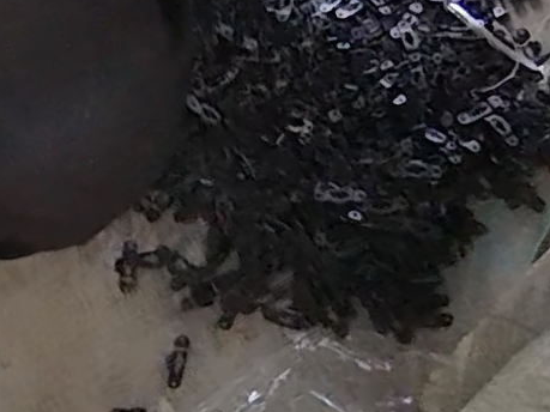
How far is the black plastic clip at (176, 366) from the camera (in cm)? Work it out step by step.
Endpoints: (182, 335), (170, 389)
Actual size ~ 4.8 cm
Apparent size = sqrt((182 - 170)**2 + (389 - 335)**2) = 55 px
Focal length ~ 690 px
Depth = focal length * actual size / apparent size = 690 * 4.8 / 55 = 60.2 cm
